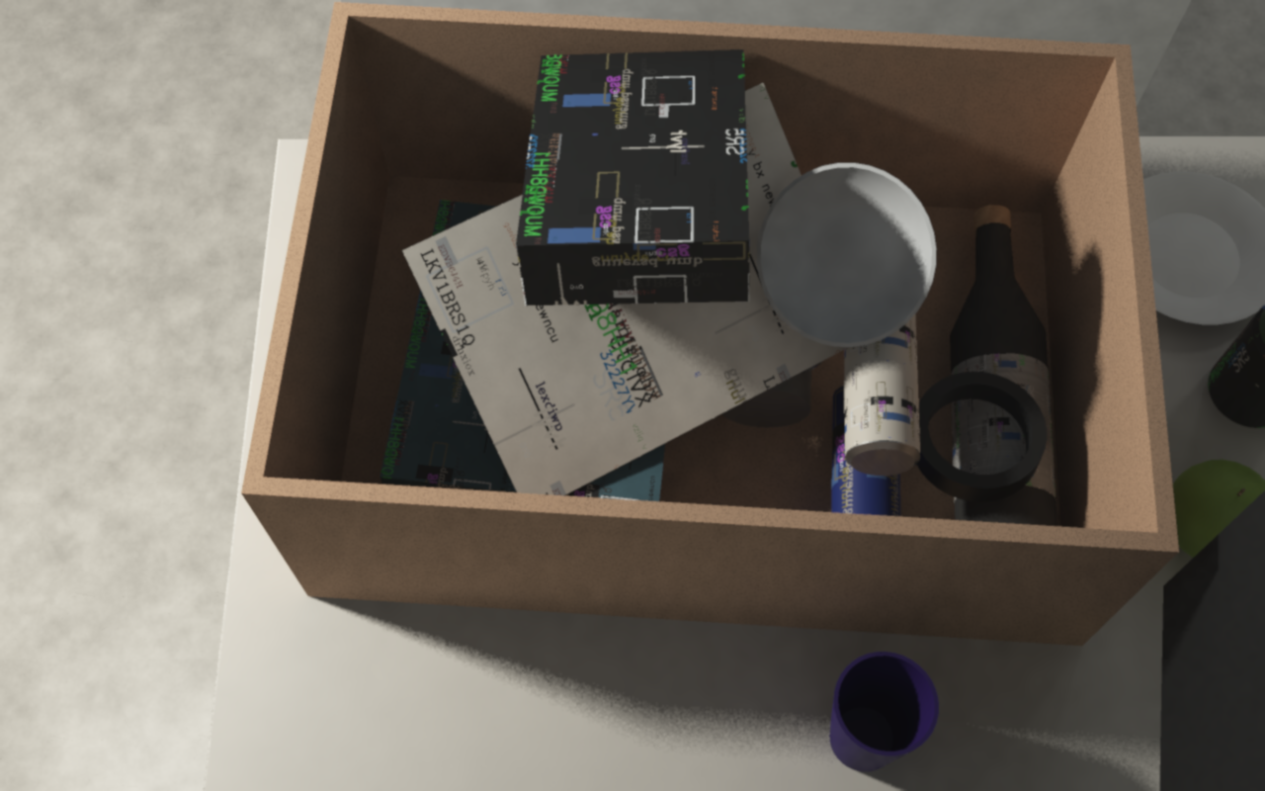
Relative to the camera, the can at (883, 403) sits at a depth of 105.2 cm.
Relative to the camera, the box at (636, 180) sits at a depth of 102.0 cm.
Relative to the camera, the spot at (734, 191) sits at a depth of 100.6 cm.
